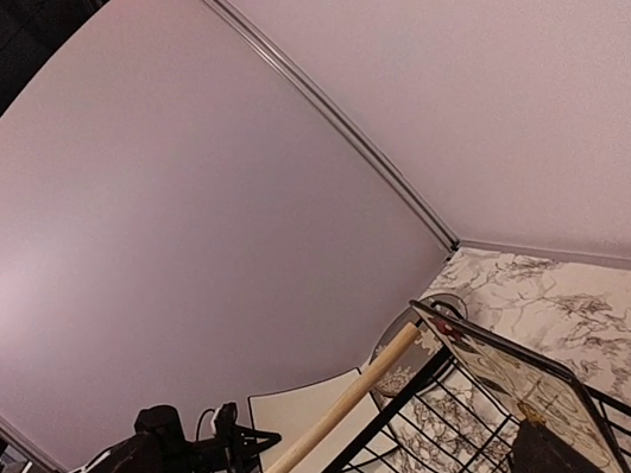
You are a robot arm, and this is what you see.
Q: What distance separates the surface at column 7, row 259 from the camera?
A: 0.699 metres
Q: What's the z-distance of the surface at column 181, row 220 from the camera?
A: 0.792 metres
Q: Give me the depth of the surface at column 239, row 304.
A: 0.826 metres
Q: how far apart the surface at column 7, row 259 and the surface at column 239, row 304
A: 0.521 metres
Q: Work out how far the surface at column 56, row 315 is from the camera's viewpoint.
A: 0.730 metres
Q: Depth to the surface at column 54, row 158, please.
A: 0.719 metres
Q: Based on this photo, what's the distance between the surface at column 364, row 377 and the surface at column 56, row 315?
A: 0.679 metres
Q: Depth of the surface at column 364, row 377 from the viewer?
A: 0.399 metres
